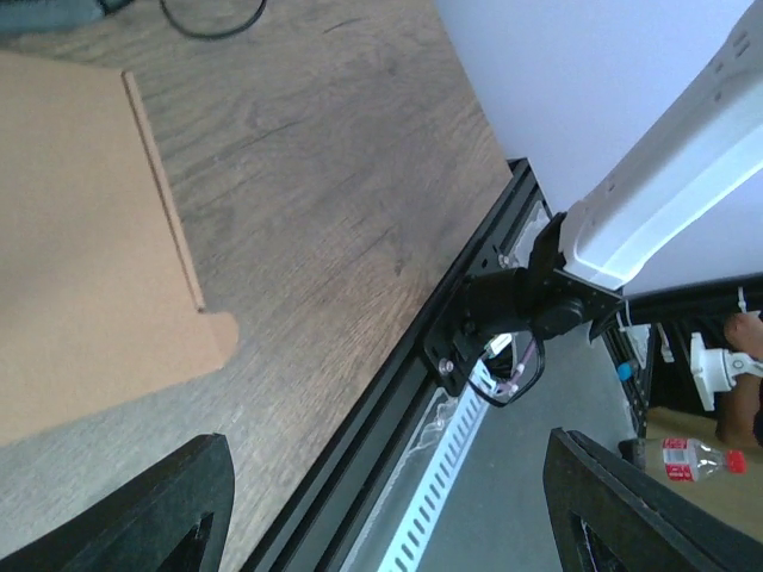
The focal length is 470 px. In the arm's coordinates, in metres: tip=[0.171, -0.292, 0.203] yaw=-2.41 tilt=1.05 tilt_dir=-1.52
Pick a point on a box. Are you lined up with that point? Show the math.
Box: pixel (107, 327)
Going straight down, the gripper lands at: (88, 447)
Gap right in the image: about -0.002 m
Gap up in the image: about 0.057 m
Image right, in the arm's axes = (cos(yaw), sin(yaw)) = (cos(-2.41), sin(-2.41)) = (-0.744, -0.668)
Image up, in the arm's axes = (-sin(yaw), cos(yaw)) = (0.668, -0.744)
Move = gap right * image right + gap up * image up = -0.002 * (-0.744, -0.668) + 0.057 * (0.668, -0.744) = (0.040, -0.041) m
Target = tip + move = (0.171, -0.292) + (0.040, -0.041) = (0.211, -0.333) m
Length of the move = sqrt(0.040^2 + (-0.041)^2) = 0.057 m
Lined up (within 0.02 m)? 0.057 >= 0.02, so no
